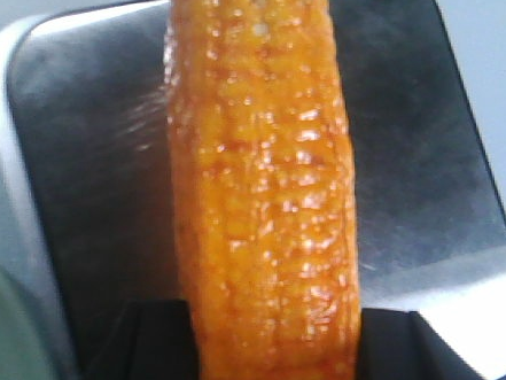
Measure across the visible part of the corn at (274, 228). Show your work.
Actual span ≈ 3.3 cm
Opposite edges: (175, 236), (355, 223)
Apparent span = √((355 − 175)² + (236 − 223)²) = 180 px
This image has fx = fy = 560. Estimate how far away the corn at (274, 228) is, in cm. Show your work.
Distance = focal length × actual span ÷ apparent span = 560 × 3.3 ÷ 180 = 10.3 cm
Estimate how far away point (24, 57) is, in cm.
14.6
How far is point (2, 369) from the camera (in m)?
0.153
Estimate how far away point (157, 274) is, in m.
0.148
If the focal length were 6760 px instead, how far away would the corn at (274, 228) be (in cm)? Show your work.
Distance = focal length × actual span ÷ apparent span = 6760 × 3.3 ÷ 180 = 123.9 cm
